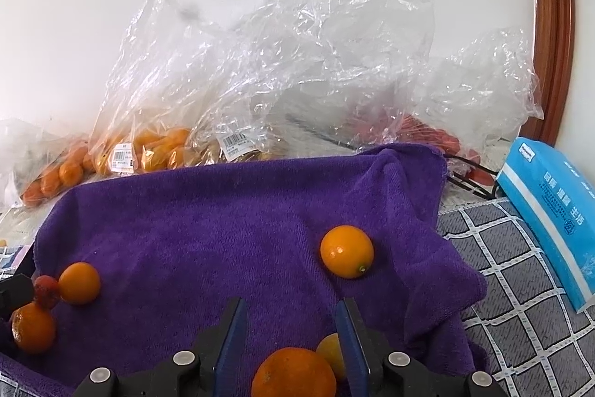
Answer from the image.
| more distant of the smaller yellowish fruit at pixel (331,355) / the loose orange at pixel (347,251) | the loose orange |
| the loose orange at pixel (347,251)_width | 3 centimetres |
